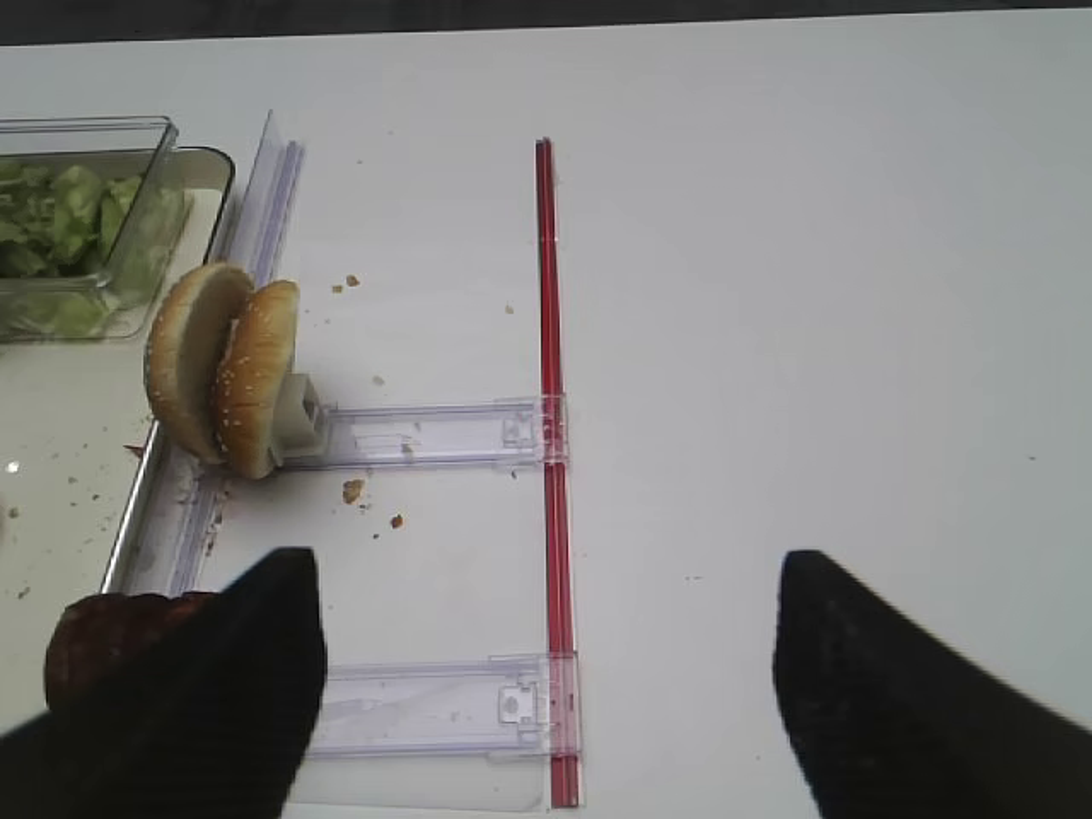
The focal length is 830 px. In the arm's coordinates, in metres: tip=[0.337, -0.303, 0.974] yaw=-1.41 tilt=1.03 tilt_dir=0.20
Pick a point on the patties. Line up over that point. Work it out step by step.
Patties: pixel (103, 640)
Spot straight below the gripper: below the picture
Gap right in the picture ≈ -0.162 m
Gap up in the picture ≈ 0.059 m
Picture right, in the arm's axes = (cos(yaw), sin(yaw)) = (cos(-1.41), sin(-1.41)) = (0.160, -0.987)
Picture up, in the arm's axes = (-sin(yaw), cos(yaw)) = (0.987, 0.160)
Move = gap right × picture right + gap up × picture up = -0.162 × (0.160, -0.987) + 0.059 × (0.987, 0.160) = (0.032, 0.169) m
Goal = tip + move = (0.337, -0.303) + (0.032, 0.169) = (0.369, -0.134) m
Distance to move = √(0.032² + 0.169²) = 0.172 m
Lined up already (within 0.02 m)? 0.172 ≥ 0.02, so no
